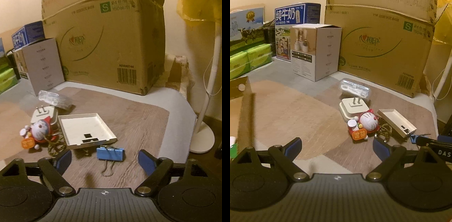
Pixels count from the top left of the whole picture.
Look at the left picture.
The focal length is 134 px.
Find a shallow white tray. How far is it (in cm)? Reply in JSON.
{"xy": [85, 129], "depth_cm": 24.3}
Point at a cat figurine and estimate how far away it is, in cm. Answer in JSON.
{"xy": [38, 132], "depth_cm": 22.0}
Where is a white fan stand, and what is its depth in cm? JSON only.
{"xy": [201, 138], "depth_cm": 71.0}
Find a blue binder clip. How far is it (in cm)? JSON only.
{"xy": [110, 153], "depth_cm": 19.4}
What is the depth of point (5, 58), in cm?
52.3
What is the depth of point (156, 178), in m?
0.07
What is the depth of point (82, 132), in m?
0.23
